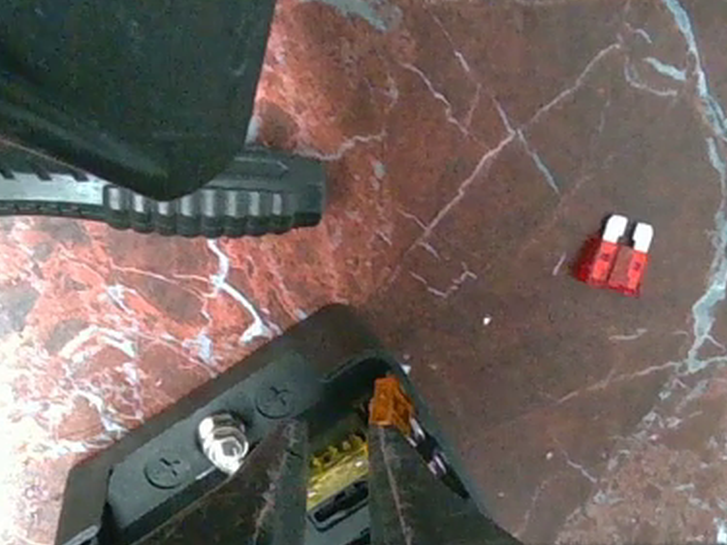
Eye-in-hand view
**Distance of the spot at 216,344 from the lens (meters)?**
0.180

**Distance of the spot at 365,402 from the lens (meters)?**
0.167

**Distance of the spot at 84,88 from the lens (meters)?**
0.071

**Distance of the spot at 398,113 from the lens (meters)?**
0.177

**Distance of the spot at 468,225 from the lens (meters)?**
0.189

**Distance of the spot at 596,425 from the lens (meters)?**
0.217

